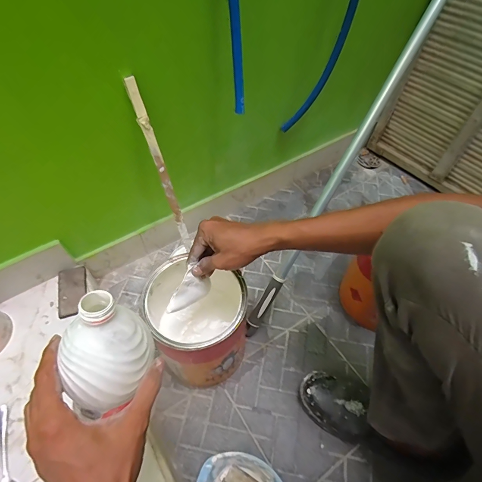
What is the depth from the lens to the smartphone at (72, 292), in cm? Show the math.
Edge pixels: (72, 267), (72, 316)
True size across the line of sight ≈ 10.5 cm
Size in pixels = 316 - 267 = 49 px
Focal length ≈ 320 px
Distance = focal length * true size / size in pixels = 320 * 10.5 / 49 = 68.6 cm
